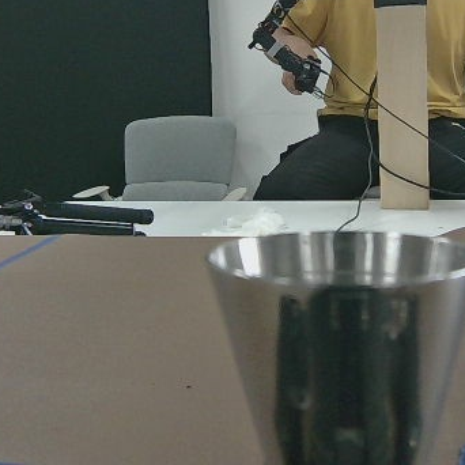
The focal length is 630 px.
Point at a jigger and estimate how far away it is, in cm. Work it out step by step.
Pixel: (322, 343)
Opposite edges: (233, 348), (456, 348)
Size in the image = 456 - 233 = 223 px
Physical size ~ 8.0 cm
Distance from the camera = focal length * physical size / size in the image = 630 * 8.0 / 223 = 22.6 cm
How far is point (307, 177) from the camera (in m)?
1.441
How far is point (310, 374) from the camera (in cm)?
21.0
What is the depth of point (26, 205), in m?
0.927
